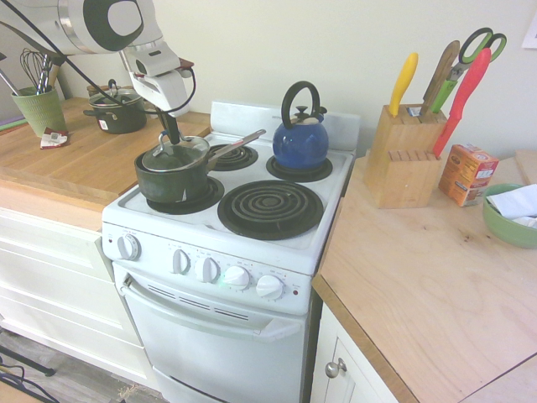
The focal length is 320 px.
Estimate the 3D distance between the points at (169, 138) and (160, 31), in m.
0.218
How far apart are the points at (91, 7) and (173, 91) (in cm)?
16.7
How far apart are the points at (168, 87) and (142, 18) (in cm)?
11.2
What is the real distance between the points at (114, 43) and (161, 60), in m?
0.085
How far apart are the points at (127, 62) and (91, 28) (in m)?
0.125
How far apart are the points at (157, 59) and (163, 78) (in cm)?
3.3
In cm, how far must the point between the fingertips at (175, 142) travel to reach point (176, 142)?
0.9
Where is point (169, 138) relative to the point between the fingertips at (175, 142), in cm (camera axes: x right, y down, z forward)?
-0.9, -0.5, -1.4
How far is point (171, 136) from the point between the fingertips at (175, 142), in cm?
2.7
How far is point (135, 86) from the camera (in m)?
0.710
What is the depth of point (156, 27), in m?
0.583
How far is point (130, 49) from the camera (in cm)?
57.2
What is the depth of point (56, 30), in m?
0.485
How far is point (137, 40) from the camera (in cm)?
56.3
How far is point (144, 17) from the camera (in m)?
0.553
